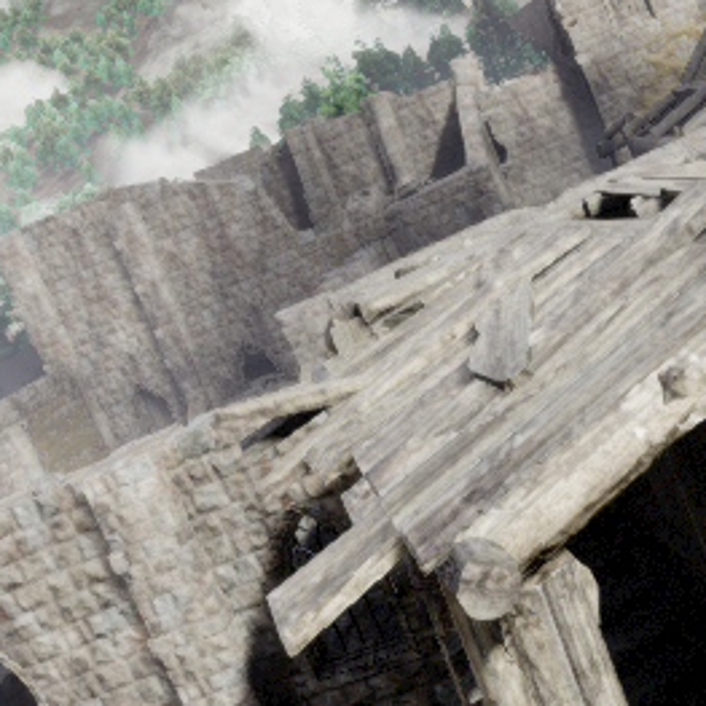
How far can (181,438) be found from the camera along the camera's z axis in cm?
1660

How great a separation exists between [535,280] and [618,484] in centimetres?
284

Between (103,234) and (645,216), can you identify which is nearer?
(645,216)

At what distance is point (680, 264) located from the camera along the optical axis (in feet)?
17.2

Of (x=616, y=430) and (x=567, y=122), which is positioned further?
(x=567, y=122)

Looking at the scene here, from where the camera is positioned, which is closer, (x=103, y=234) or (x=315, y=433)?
(x=315, y=433)

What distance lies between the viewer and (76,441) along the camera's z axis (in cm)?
3891

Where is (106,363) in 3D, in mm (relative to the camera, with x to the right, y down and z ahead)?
(-9931, -24, 39868)

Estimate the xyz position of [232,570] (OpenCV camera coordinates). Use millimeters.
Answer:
(-1918, 3584, 17168)

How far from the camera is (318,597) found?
16.2 feet

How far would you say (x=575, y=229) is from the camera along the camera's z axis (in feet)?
23.1

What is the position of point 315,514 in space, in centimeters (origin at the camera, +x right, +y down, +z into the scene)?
(-50, 261, 1639)

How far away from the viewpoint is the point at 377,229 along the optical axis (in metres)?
34.9

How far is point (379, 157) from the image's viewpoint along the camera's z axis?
143 feet

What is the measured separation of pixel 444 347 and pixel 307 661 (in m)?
11.9

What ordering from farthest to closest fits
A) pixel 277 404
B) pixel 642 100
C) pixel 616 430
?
pixel 642 100
pixel 277 404
pixel 616 430

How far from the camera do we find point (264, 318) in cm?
3752

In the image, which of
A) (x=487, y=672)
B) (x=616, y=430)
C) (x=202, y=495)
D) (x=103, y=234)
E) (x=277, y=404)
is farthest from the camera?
(x=103, y=234)

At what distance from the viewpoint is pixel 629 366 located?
15.3ft

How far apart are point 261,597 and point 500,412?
12.7 metres

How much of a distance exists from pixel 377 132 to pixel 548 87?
985cm

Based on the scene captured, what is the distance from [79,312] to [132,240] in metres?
4.14

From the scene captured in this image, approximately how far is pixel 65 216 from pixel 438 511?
1422 inches
